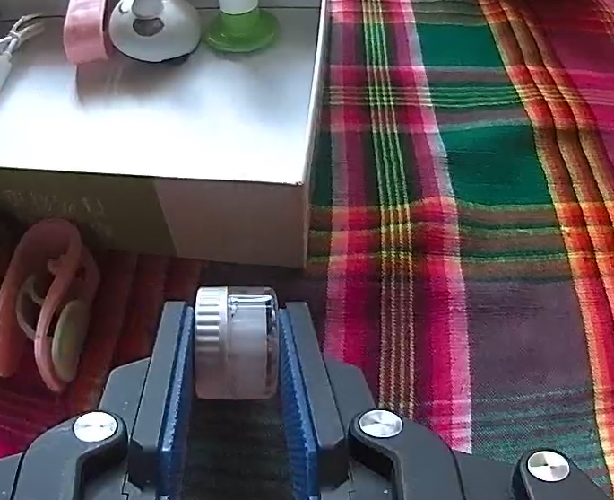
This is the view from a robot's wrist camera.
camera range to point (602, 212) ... 17.0 cm
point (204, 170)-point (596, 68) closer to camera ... point (204, 170)
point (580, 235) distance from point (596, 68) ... 10.4 cm
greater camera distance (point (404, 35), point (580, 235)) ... point (404, 35)
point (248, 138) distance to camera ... 19.2 cm
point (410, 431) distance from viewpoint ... 8.4 cm
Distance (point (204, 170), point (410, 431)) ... 12.6 cm
